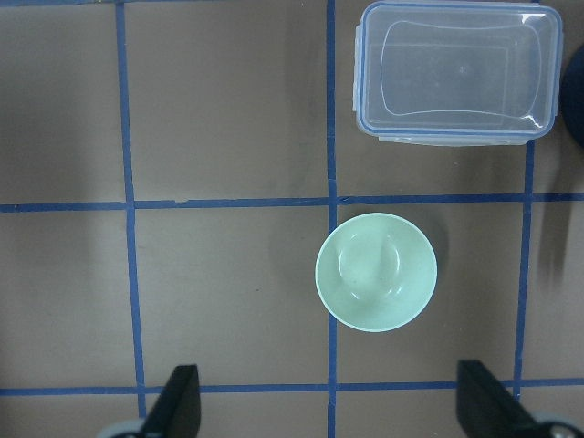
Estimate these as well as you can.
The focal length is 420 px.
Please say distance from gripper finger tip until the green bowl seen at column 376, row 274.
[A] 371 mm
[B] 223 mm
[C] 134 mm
[A] 371 mm
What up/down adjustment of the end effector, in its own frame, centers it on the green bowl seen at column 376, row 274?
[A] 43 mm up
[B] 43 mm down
[B] 43 mm down
